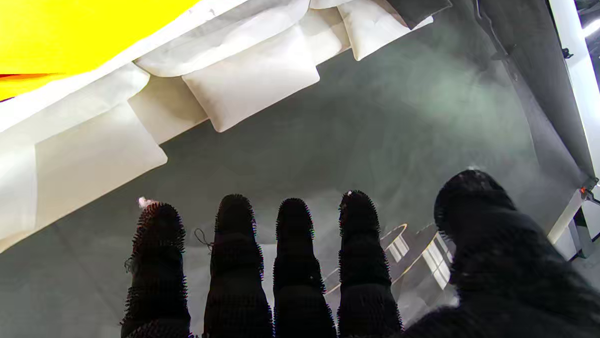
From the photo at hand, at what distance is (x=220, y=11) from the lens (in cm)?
40.5

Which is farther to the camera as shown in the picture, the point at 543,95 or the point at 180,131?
the point at 543,95

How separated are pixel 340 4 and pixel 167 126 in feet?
1.75

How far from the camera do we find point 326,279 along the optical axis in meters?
0.67

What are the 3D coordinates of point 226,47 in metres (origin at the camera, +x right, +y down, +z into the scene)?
(-0.165, -0.270, 0.613)

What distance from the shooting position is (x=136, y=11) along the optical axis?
0.17m

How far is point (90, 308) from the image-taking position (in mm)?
494

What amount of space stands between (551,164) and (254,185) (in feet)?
3.46

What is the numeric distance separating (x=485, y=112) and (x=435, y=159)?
0.855 ft

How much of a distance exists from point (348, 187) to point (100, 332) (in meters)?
0.59

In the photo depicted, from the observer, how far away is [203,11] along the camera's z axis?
14.73 inches

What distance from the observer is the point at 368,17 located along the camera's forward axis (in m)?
0.75

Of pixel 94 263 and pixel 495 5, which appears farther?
pixel 495 5

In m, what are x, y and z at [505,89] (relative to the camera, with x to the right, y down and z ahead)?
(0.684, -0.264, 0.915)

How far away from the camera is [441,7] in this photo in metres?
0.84

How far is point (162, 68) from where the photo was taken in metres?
0.57

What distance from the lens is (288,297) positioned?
0.328 feet

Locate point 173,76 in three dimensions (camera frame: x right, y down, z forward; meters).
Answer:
(-0.272, -0.198, 0.588)

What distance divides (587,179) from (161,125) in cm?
139.9

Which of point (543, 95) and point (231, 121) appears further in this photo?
point (543, 95)

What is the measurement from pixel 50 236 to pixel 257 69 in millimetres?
528
